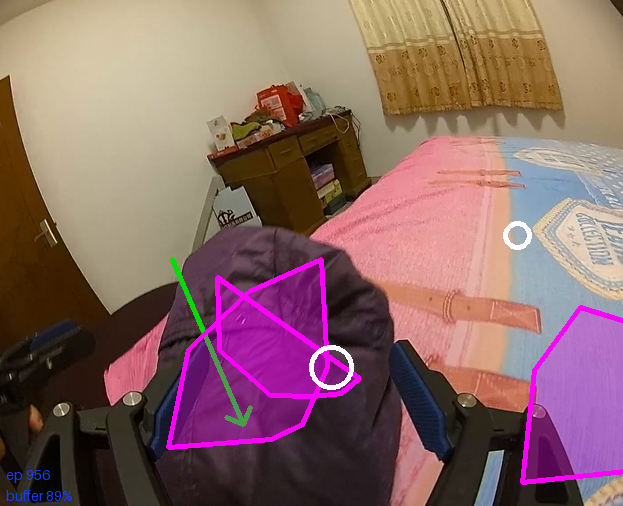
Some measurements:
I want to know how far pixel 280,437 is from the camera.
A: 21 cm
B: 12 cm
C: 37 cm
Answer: B: 12 cm
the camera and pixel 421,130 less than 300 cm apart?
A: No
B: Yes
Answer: B: Yes
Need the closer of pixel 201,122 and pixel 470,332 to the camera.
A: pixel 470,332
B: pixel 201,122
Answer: A: pixel 470,332
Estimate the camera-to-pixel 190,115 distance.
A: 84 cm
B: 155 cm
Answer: B: 155 cm
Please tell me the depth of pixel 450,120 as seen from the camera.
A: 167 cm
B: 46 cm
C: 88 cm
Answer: A: 167 cm
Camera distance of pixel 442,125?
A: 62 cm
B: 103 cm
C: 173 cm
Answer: C: 173 cm
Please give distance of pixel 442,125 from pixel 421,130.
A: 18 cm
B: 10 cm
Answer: A: 18 cm
